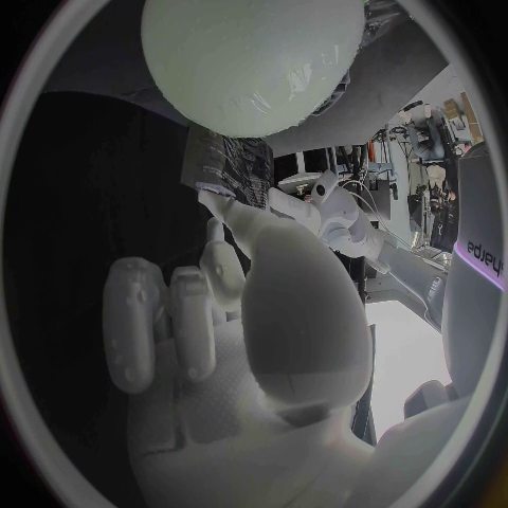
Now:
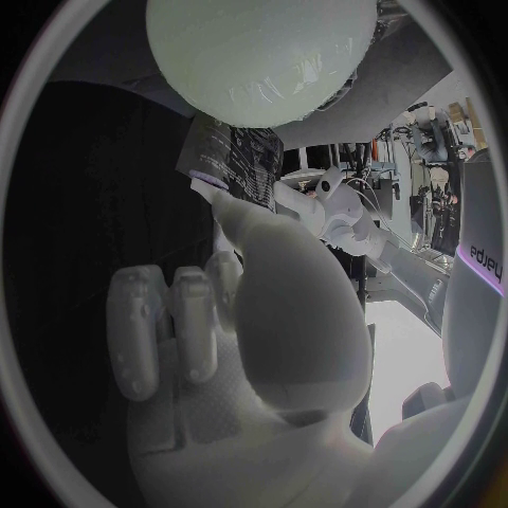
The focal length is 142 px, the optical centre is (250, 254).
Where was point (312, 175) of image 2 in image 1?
[309, 178]
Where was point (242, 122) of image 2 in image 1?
[236, 133]
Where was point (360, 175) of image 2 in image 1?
[357, 177]
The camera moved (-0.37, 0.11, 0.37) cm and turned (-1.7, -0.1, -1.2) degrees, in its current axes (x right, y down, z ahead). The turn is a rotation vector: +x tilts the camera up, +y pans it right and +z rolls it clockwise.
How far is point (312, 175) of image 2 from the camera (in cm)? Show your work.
Same point in image 1: (309, 178)
Lens distortion: too large to triangulate
Estimated depth ≈ 127.3 cm
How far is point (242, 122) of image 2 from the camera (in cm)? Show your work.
Same point in image 1: (236, 133)
Lens distortion: too large to triangulate
Estimated depth ≈ 9.2 cm
